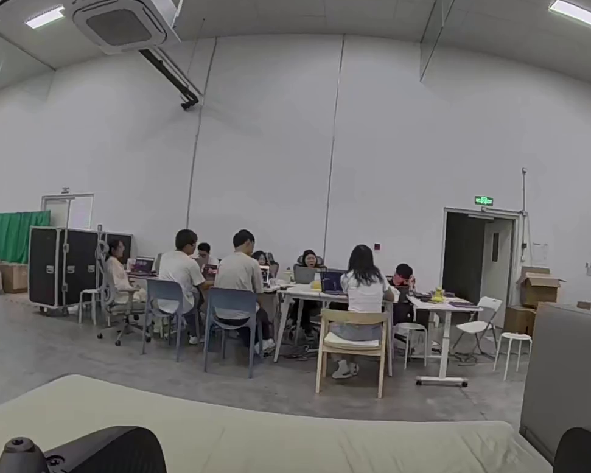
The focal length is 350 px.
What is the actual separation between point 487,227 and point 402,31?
435.5cm

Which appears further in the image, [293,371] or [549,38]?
[549,38]

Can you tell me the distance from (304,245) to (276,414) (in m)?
4.87

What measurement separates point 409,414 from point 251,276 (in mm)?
1808

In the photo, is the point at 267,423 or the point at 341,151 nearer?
the point at 267,423

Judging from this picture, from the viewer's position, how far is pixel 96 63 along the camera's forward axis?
7.05 metres

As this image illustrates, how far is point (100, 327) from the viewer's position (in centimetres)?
427.8

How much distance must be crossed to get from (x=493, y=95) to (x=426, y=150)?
195.3 cm

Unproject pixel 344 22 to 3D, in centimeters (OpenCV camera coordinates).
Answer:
(75.8, -410.5, 582.3)

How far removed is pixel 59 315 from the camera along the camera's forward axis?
4.65m

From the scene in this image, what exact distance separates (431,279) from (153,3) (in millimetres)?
5710

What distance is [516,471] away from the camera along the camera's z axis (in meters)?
0.73

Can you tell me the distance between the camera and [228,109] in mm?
6454

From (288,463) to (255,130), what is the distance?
6.10 m

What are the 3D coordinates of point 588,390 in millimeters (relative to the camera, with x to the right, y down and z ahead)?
(788, 414, 645)

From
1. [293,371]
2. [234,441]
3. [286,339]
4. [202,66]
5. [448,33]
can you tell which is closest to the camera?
[234,441]

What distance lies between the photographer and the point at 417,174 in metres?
5.89

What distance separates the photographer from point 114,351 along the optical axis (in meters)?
3.34

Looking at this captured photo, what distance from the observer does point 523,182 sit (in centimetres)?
560.4

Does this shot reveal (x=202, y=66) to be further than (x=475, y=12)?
Yes

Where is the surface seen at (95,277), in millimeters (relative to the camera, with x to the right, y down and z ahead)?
(-3437, 605, 5337)

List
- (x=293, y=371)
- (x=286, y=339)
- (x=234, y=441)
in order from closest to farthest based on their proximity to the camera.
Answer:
(x=234, y=441) → (x=293, y=371) → (x=286, y=339)

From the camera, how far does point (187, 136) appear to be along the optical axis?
21.455 ft
